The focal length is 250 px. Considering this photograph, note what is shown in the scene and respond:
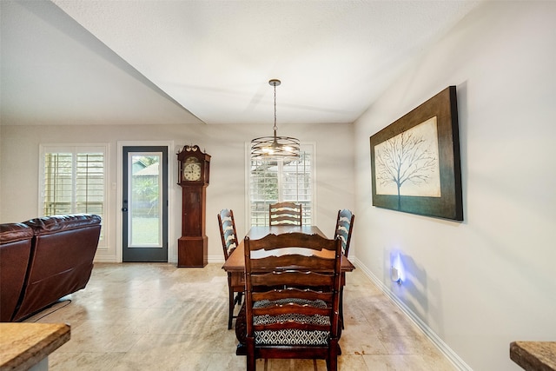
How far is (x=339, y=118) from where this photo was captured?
411 cm

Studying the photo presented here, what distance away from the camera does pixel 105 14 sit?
159 cm

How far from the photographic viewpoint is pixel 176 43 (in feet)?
6.35

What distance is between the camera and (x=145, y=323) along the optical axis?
2395 mm

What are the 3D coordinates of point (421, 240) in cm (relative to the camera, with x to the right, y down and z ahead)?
(127, 48, 222)

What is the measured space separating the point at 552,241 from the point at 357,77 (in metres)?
2.02

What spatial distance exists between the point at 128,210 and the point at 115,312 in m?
2.25

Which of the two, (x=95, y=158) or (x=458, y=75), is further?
(x=95, y=158)

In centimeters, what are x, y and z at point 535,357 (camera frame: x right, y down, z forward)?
(58, 39, 57)

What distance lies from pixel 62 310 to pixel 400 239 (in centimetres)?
361

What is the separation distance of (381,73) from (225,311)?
289 centimetres

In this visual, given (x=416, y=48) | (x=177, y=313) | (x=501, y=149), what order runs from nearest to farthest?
1. (x=501, y=149)
2. (x=416, y=48)
3. (x=177, y=313)

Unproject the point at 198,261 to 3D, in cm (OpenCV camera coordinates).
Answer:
(-129, 123, 410)

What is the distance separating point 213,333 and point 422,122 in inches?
100

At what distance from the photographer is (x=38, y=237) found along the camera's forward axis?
7.28 feet

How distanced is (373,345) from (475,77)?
2073 millimetres

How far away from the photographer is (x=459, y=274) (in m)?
1.76

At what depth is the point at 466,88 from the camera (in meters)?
1.67

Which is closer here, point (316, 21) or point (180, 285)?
point (316, 21)

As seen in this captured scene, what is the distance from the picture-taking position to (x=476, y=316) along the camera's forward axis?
161 centimetres

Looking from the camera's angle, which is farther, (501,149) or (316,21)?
(316,21)

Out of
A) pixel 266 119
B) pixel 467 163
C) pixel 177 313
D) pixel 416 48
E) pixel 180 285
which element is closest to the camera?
pixel 467 163

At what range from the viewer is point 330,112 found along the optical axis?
378 centimetres
